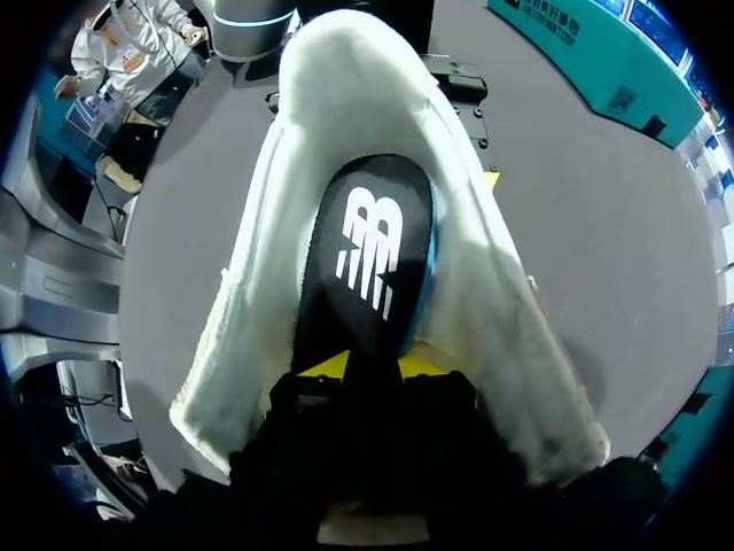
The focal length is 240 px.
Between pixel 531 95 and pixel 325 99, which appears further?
pixel 531 95

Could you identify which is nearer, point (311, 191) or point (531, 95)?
point (311, 191)

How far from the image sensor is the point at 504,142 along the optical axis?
0.508 feet

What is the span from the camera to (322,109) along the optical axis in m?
0.075

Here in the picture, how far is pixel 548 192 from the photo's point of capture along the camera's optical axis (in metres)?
0.141

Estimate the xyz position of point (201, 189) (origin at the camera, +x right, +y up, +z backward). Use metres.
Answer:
(-0.169, 0.074, -0.189)

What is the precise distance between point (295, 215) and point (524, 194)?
0.493ft

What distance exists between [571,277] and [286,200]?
176 mm

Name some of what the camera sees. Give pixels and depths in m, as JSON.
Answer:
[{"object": "dark insole", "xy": [367, 254], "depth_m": 0.107}]

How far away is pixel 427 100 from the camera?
6.0 cm

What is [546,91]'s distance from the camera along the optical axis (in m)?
0.164

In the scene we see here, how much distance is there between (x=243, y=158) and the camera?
0.615 feet

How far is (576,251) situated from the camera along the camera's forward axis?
128mm

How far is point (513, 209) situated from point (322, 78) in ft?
0.459

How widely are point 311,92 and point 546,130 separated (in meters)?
0.208

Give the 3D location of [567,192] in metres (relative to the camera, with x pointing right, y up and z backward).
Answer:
(0.151, 0.056, -0.138)

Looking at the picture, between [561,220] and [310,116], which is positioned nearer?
[310,116]

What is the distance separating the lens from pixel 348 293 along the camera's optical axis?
0.351 feet
